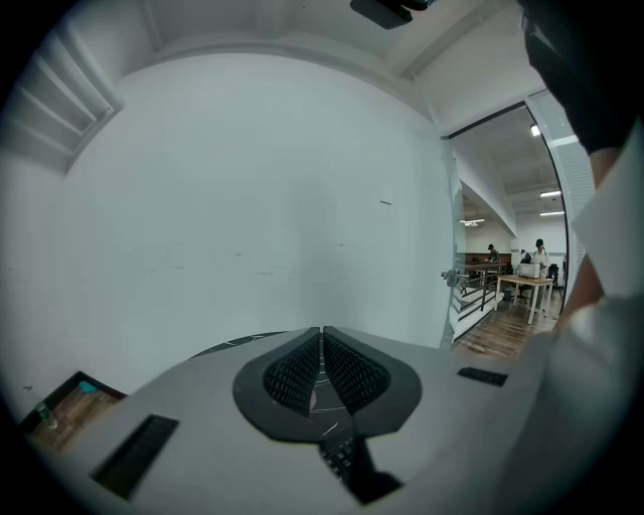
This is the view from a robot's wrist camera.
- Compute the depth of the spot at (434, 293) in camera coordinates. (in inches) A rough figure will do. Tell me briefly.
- The spot at (434, 293) lies at roughly 42 in from the camera.
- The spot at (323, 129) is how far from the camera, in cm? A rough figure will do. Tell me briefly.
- The range from the camera to the spot at (323, 129) is 69 cm.
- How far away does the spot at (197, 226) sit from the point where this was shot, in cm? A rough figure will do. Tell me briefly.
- The estimated depth of the spot at (197, 226) from the camera is 55 cm.
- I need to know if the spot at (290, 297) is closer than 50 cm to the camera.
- No
